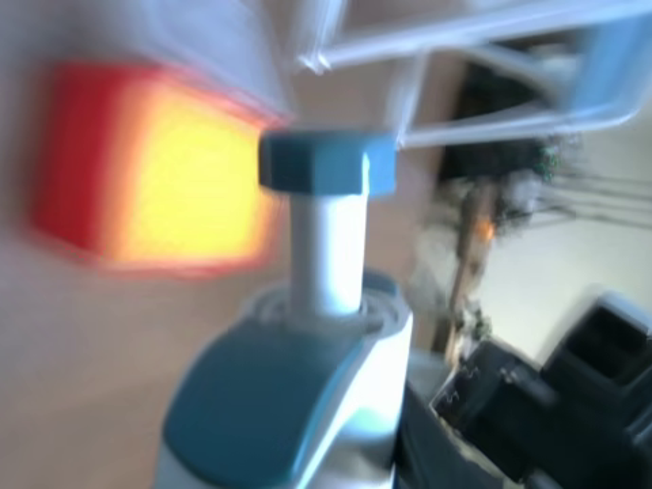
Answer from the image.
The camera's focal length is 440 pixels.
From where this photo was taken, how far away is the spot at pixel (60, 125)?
Approximately 20.2 cm
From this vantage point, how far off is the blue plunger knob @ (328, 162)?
Approximately 6.7 cm
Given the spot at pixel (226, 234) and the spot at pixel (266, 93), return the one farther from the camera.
The spot at pixel (266, 93)
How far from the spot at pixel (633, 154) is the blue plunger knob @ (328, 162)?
Approximately 240.5 cm
